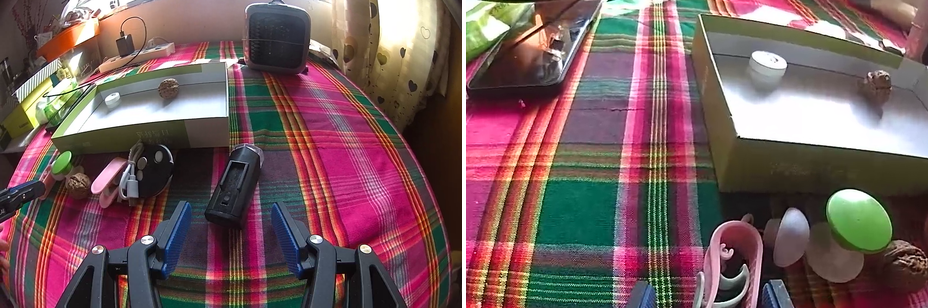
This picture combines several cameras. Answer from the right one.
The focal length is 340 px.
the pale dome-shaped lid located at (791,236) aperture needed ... 1.8 centimetres
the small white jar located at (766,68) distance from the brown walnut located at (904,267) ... 15.9 centimetres
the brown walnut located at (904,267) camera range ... 13.4 centimetres
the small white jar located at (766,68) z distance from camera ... 21.9 centimetres
